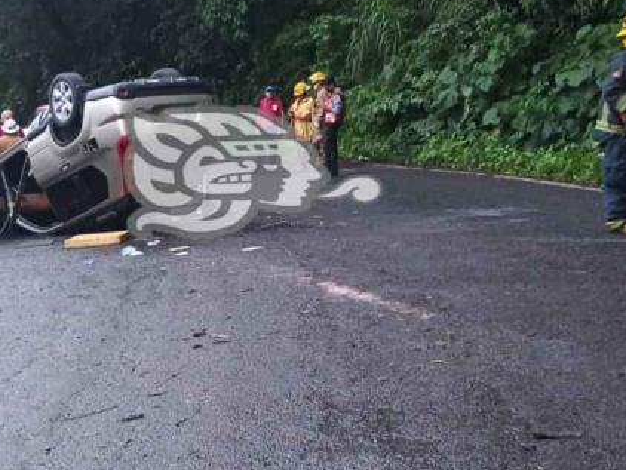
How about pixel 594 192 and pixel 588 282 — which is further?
pixel 594 192

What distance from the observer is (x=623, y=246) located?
8.54m

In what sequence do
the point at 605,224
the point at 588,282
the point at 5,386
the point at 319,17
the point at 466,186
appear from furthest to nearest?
the point at 319,17, the point at 466,186, the point at 605,224, the point at 588,282, the point at 5,386

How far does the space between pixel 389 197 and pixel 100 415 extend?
8.30 meters

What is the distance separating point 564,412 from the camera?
4.81 m

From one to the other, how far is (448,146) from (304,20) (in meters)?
10.4

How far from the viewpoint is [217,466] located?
4495 mm

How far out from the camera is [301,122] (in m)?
16.3

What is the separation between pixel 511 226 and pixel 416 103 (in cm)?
1002

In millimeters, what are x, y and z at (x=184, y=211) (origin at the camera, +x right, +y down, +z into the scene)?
(-1382, -259, 11752)

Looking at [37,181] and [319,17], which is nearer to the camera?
[37,181]

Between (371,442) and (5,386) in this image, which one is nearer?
(371,442)

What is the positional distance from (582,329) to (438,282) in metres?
1.71

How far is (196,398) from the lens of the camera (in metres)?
5.43

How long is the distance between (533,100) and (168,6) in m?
14.5

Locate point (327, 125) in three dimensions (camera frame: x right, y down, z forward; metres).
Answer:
(0.20, -1.55, 15.22)

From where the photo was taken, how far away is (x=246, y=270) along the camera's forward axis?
8.84m

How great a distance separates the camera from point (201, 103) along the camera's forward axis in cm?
1122

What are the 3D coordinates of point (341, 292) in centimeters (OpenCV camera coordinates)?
(20, 40, 763)

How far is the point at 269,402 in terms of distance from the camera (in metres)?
5.27

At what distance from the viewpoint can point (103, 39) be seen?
33090mm

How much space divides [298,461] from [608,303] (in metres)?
2.95

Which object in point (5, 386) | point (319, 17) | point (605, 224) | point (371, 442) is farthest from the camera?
point (319, 17)
